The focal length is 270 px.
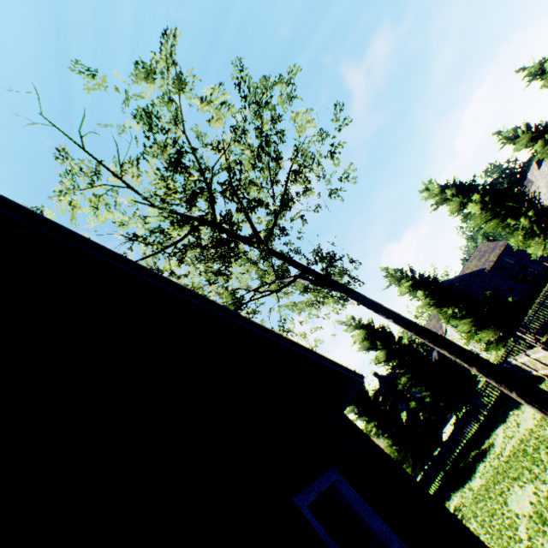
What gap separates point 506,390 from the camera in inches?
389

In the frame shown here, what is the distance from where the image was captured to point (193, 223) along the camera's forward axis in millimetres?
12914

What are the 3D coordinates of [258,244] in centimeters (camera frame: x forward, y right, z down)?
(1495, -86, -161)

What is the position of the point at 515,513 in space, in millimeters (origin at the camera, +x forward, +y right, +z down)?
(7727, 6797, 6749)

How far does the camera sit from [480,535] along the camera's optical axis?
892 cm

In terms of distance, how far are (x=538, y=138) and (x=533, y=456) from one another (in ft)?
94.0

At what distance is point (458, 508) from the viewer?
40.8 feet

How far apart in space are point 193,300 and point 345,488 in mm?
2705

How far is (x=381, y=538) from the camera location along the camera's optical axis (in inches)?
102

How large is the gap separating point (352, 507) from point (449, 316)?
2486cm

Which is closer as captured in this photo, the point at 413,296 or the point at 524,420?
the point at 524,420

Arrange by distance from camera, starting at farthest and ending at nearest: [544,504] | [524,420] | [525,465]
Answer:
[524,420], [525,465], [544,504]

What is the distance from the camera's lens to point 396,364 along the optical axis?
71.7 ft

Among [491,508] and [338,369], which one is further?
[491,508]

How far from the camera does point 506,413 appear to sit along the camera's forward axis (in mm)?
15016

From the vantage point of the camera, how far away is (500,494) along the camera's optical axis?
9312mm

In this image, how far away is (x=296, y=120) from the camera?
57.1 ft

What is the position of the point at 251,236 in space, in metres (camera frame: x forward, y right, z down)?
(16.28, -1.35, -2.21)

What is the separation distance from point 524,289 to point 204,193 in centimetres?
4796

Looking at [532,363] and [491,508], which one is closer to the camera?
[491,508]

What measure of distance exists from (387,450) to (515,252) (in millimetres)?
48489

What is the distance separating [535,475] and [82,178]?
20126mm

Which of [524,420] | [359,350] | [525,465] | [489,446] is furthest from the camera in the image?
[359,350]
